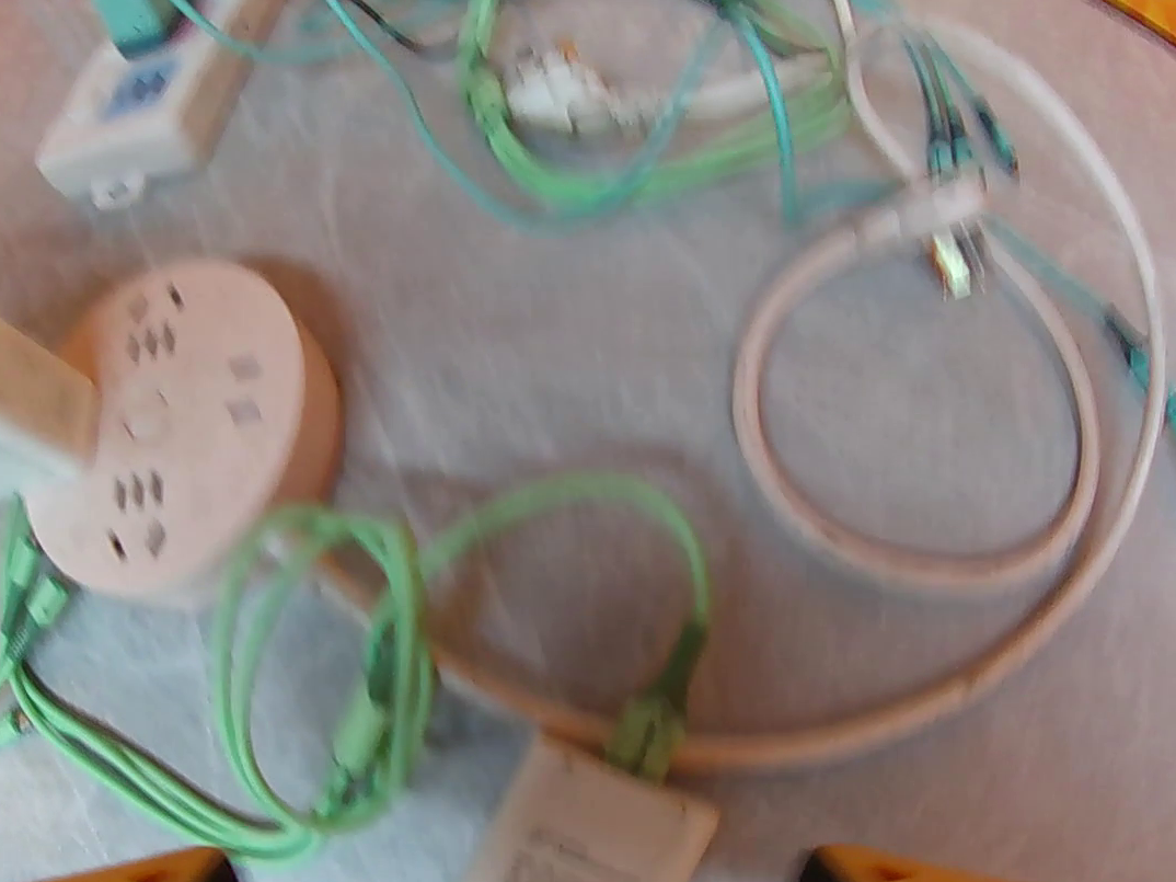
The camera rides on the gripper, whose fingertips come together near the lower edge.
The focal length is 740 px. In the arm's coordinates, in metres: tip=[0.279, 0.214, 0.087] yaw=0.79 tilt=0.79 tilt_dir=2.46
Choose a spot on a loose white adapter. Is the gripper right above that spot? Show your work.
Loose white adapter: at (581, 881)
Where the gripper would land: (534, 819)
Error right in the image ≈ 0.010 m
Error up in the image ≈ -0.014 m
Image right, in the arm's axes = (cos(yaw), sin(yaw)) = (cos(0.79), sin(0.79)) = (0.704, 0.710)
Image up, in the arm's axes = (-sin(yaw), cos(yaw)) = (-0.710, 0.704)
Move = error right × image right + error up × image up = 0.010 × (0.704, 0.710) + (-0.014) × (-0.710, 0.704) = (0.017, -0.003) m
Goal = tip + move = (0.279, 0.214) + (0.017, -0.003) = (0.296, 0.211) m
Length of the move = √(0.017² + (-0.003)²) = 0.017 m
Lined up (within 0.02 m)? 0.017 < 0.02, so yes
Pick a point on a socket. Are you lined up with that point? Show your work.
Socket: at (220, 420)
Where the gripper would land: (534, 819)
Error right in the image ≈ -0.079 m
Error up in the image ≈ 0.095 m
Image right, in the arm's axes = (cos(yaw), sin(yaw)) = (cos(0.79), sin(0.79)) = (0.704, 0.710)
Image up, in the arm's axes = (-sin(yaw), cos(yaw)) = (-0.710, 0.704)
Move = error right × image right + error up × image up = -0.079 × (0.704, 0.710) + 0.095 × (-0.710, 0.704) = (-0.123, 0.011) m
Goal = tip + move = (0.279, 0.214) + (-0.123, 0.011) = (0.156, 0.225) m
Length of the move = √((-0.123)² + 0.011²) = 0.123 m
Lined up (within 0.02 m)? 0.123 ≥ 0.02, so no
